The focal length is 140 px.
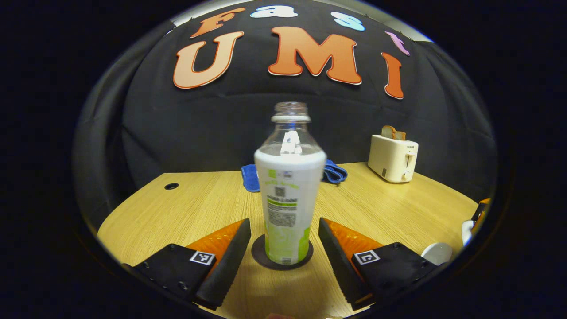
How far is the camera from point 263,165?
0.321ft

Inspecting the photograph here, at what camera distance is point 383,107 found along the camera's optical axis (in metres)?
0.464

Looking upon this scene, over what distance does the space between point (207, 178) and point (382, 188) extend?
0.571m

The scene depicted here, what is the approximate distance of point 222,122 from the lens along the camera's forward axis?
427 mm

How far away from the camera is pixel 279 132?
105 millimetres

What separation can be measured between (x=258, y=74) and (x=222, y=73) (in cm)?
12.5

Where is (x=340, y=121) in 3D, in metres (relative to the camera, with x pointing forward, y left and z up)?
(0.467, -0.210, 0.168)

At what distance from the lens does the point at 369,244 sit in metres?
0.080

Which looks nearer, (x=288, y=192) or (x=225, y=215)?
(x=288, y=192)

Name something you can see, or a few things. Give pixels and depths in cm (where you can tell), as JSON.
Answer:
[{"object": "cream toaster", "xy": [392, 157], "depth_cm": 37.9}, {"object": "water bottle", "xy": [289, 194]}, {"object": "dark round coaster", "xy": [261, 259], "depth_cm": 13.9}, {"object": "wooden table", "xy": [186, 208], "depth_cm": 25.7}, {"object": "folded blue cloth", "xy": [334, 172], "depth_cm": 39.4}]

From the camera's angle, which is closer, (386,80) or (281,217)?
(281,217)

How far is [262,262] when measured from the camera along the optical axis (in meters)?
0.135

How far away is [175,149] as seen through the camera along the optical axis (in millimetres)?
433

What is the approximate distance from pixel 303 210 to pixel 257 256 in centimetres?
11.5

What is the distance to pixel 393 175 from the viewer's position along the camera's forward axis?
1.230 feet

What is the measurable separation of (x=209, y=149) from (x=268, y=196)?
0.442 meters

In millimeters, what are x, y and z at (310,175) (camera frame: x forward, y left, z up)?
(95, -19, -10)

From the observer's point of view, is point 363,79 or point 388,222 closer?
point 388,222
